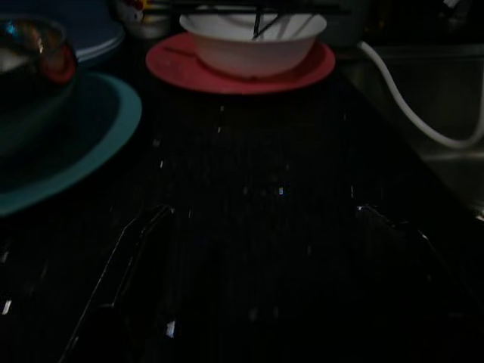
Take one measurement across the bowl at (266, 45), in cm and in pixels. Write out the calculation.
True size ≈ 12.1 cm
Endpoints: (195, 45), (311, 45)
Apparent size = 311 - 195 = 116 px
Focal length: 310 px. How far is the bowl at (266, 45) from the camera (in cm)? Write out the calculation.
Depth = focal length * true size / apparent size = 310 * 12.1 / 116 = 32.3 cm
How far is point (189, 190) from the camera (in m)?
0.208
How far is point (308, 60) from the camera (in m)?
0.362
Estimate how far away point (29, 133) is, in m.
0.203
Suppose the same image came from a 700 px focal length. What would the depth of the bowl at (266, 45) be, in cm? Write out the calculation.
Depth = focal length * true size / apparent size = 700 * 12.1 / 116 = 73.0 cm
